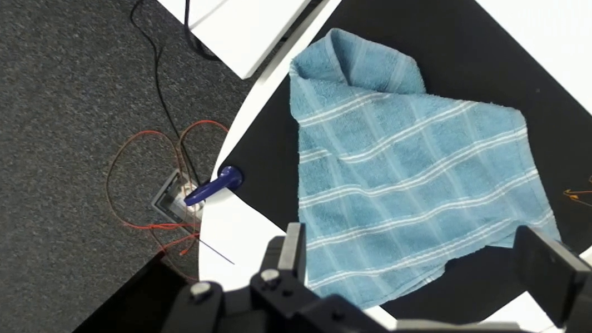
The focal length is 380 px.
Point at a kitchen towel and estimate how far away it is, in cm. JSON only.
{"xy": [421, 190], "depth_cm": 46.4}
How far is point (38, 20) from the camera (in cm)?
127.3
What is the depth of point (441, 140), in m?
0.442
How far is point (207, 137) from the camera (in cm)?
133.8
